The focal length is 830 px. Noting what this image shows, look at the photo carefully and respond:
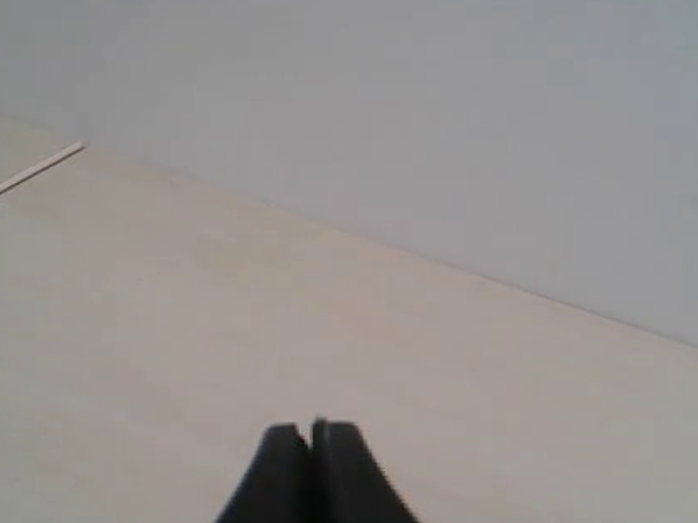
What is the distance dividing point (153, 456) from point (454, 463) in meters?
0.17

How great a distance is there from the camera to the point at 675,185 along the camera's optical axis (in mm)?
614

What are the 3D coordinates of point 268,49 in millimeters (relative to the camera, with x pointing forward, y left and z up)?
(630, 62, 162)

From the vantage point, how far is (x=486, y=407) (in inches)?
20.69

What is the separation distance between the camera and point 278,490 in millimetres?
95

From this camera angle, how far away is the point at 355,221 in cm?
68.7

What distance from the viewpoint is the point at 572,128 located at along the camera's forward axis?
0.61m

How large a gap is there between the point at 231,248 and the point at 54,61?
0.23 m

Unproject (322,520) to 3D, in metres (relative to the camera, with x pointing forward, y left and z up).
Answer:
(0.093, 0.003, -0.029)

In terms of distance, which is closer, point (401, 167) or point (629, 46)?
point (629, 46)

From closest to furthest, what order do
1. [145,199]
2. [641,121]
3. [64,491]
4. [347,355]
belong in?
[64,491] < [347,355] < [641,121] < [145,199]

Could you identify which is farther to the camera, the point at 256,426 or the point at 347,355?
the point at 347,355

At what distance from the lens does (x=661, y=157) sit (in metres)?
0.61

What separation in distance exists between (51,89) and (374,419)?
0.41 m

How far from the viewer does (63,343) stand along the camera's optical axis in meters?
0.47

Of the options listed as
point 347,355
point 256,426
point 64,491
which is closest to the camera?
point 64,491

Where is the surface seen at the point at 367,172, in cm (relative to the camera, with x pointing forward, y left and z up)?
(66.2, -1.5, 7.1)

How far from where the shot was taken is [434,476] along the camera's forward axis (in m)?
0.45

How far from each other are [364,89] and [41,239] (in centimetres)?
26.0

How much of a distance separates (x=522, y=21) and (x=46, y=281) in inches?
14.32

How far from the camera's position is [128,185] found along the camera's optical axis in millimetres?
675

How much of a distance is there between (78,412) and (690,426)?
1.302 feet

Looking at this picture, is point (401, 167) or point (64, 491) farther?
point (401, 167)
